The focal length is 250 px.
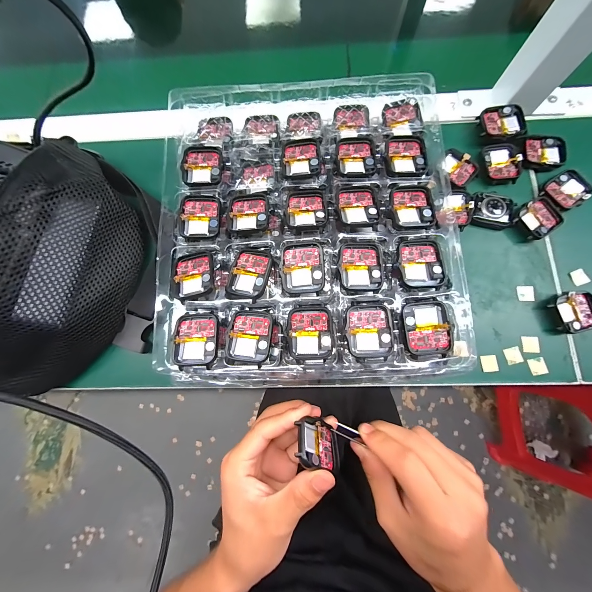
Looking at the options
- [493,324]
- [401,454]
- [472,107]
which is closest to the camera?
[401,454]

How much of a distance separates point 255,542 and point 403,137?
372mm

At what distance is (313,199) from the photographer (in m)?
0.234

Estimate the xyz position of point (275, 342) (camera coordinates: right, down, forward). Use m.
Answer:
(-0.018, 0.042, 0.224)

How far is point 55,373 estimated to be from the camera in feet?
0.798

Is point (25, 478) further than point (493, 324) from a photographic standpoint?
Yes

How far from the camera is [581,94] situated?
29.7 centimetres

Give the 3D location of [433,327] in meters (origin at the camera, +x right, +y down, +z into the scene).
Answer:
(0.113, 0.026, 0.205)

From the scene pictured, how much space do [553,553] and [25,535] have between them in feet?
5.809

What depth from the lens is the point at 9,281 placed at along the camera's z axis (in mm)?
194

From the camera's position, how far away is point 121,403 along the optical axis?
91.3cm

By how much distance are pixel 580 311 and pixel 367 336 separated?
0.222 m

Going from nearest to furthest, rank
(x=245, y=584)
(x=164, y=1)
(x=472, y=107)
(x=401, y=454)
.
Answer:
(x=401, y=454) < (x=245, y=584) < (x=472, y=107) < (x=164, y=1)

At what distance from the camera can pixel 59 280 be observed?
218 millimetres

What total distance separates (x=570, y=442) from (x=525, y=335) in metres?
1.145

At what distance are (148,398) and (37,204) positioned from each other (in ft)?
3.015

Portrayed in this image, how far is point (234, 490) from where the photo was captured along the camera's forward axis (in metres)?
0.200

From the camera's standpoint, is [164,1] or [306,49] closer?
[306,49]

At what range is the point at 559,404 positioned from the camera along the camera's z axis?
0.931m

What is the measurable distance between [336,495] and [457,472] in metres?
0.216

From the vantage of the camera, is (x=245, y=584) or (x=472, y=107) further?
(x=472, y=107)

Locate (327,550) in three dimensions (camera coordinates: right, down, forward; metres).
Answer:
(0.039, 0.313, 0.306)

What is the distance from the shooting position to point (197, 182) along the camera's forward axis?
0.244m
